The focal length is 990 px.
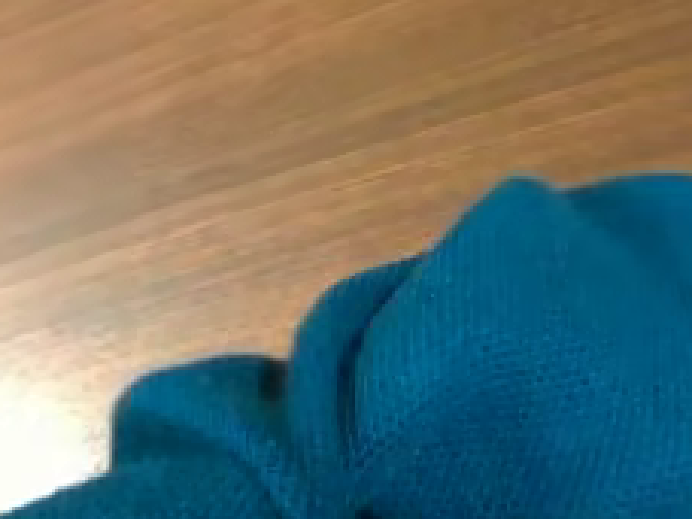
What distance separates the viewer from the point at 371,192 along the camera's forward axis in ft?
1.43

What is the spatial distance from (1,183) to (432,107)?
23.4 centimetres

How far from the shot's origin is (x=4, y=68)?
53.2cm

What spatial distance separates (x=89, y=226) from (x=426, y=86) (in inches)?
7.08

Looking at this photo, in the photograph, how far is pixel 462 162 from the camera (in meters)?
0.42

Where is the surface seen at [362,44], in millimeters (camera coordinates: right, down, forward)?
(8, -101, 458)

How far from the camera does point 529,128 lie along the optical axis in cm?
41.9

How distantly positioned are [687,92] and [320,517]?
0.35 m

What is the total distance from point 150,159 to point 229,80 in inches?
2.17

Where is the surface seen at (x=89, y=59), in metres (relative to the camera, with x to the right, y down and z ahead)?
(-0.137, -0.107, 0.513)

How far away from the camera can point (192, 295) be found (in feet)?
1.49

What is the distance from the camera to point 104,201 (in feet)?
1.59

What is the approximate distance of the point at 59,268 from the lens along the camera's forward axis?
0.48 m

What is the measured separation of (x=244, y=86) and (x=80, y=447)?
7.32 inches

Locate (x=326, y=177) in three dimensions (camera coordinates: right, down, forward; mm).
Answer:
(-9, -38, 446)

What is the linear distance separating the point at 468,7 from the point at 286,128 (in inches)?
3.96

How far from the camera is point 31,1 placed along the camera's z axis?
0.54 metres

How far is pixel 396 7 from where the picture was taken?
18.00 inches
